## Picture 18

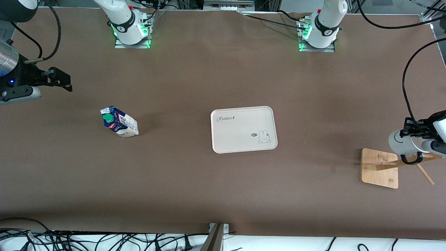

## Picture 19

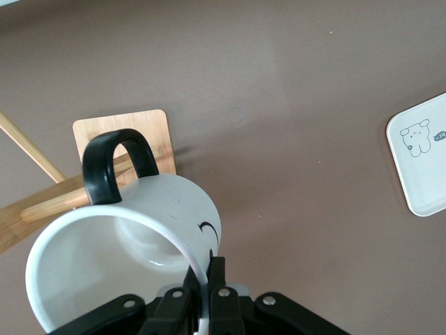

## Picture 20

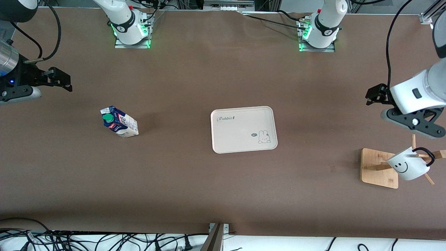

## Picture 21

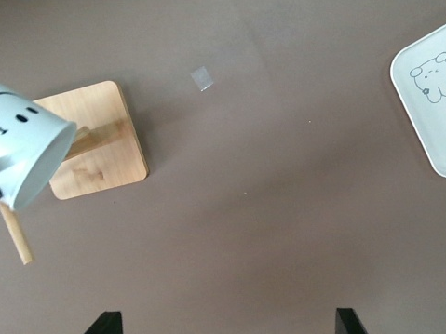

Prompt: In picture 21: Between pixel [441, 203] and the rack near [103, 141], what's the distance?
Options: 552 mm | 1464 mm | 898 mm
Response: 552 mm

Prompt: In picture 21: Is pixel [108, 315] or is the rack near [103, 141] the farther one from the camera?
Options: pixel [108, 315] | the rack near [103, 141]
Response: the rack near [103, 141]

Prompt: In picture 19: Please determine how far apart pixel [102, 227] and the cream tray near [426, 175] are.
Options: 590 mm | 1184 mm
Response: 590 mm

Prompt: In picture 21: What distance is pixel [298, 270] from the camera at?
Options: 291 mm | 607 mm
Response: 607 mm

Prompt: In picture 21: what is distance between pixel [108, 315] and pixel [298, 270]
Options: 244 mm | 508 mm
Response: 508 mm

